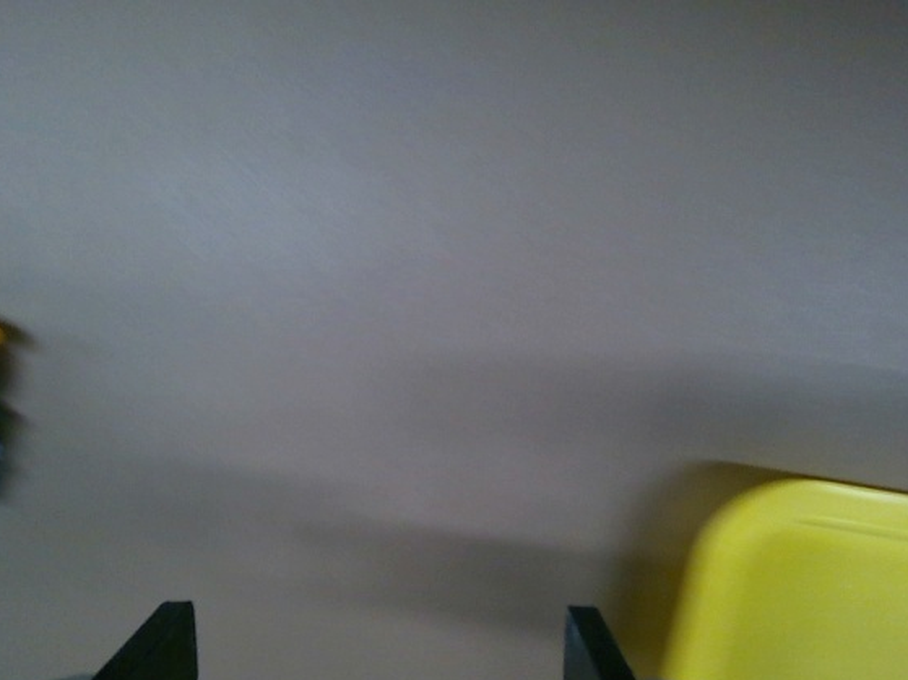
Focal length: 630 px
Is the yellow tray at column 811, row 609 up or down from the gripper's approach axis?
Down.
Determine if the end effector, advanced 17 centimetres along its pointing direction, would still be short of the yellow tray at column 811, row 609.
No.
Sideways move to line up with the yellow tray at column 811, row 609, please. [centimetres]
Right by 16.5 centimetres.
